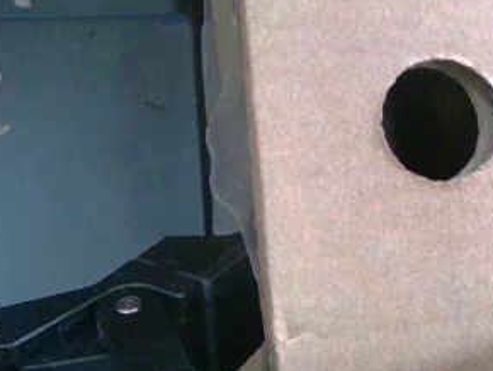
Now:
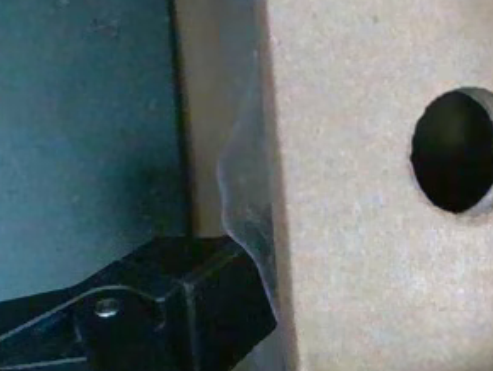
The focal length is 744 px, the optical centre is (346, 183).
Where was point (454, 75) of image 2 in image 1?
moved
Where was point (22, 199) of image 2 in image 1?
[98, 220]
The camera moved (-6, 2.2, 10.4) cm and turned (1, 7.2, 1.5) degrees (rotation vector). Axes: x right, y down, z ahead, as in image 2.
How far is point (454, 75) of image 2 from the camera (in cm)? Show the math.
In image 1: it moved, so can't triangulate
Estimated depth ≈ 11.5 cm
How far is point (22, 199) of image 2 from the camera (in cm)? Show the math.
In image 1: (98, 220)
Lens distortion: small
Without the rotation = (98, 220) rotated by (-1, -7.2, -1.5) degrees = (-10, 243)
Disparity in y = 243 - 199 = 44 px
Pixels from centre = 243 - 183 = 60 px
Depth = (focal length · move down - pixels from centre · move ahead) / disparity = (744 · 2.2 - 60 · 10.4) / 44 = (1636.8 - 624) / 44 = 1012.8 / 44 = 23.0 cm
